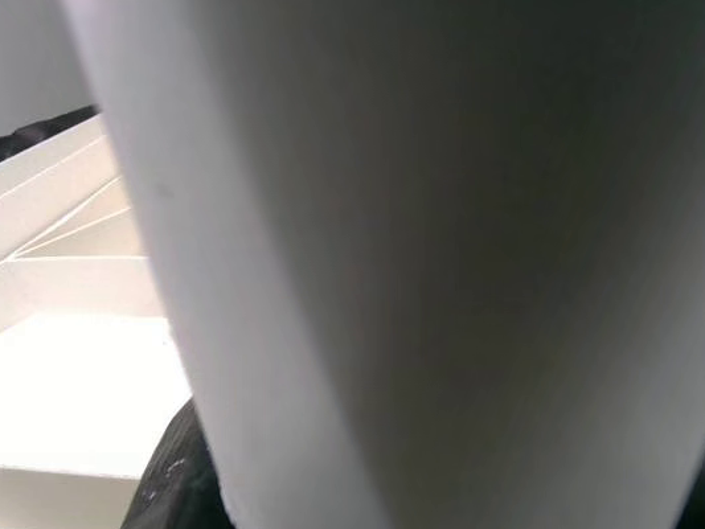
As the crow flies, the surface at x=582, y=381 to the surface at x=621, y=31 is 0.033 metres.
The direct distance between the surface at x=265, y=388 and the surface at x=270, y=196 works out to 0.026 metres.
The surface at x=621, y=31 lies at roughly 0.040 metres from the camera.
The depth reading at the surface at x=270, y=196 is 0.046 metres.
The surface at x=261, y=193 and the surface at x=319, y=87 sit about 0.011 metres from each other.
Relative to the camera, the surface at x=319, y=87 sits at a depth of 0.042 metres.
